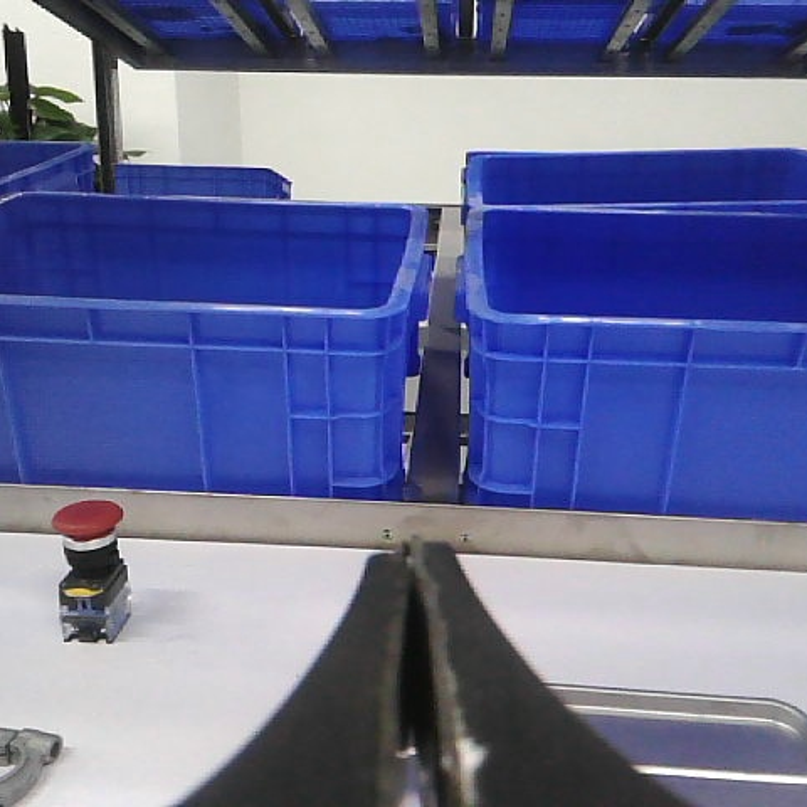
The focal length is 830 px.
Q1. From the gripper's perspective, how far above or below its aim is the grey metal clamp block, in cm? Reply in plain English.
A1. The TCP, moving up or down in the tool frame to center on the grey metal clamp block, needs to go 22.3 centimeters down.

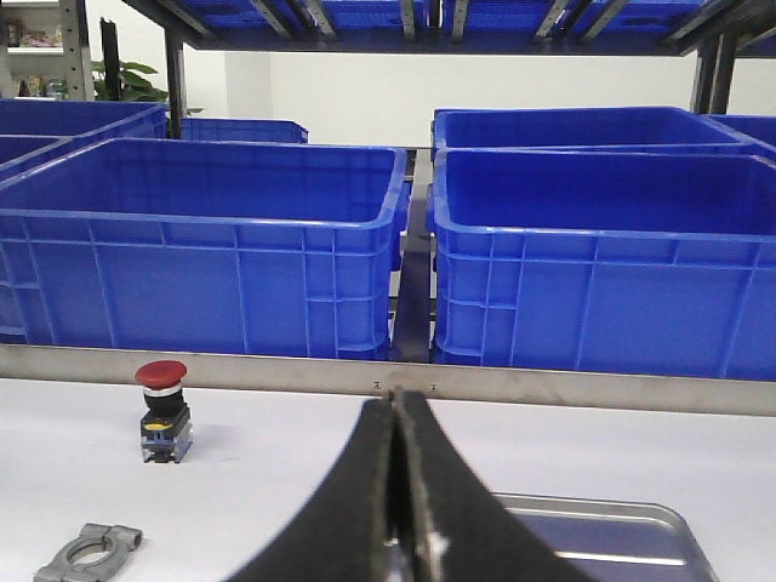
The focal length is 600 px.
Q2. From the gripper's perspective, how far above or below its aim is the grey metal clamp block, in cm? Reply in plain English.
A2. The TCP, moving up or down in the tool frame to center on the grey metal clamp block, needs to go 22.3 centimeters down.

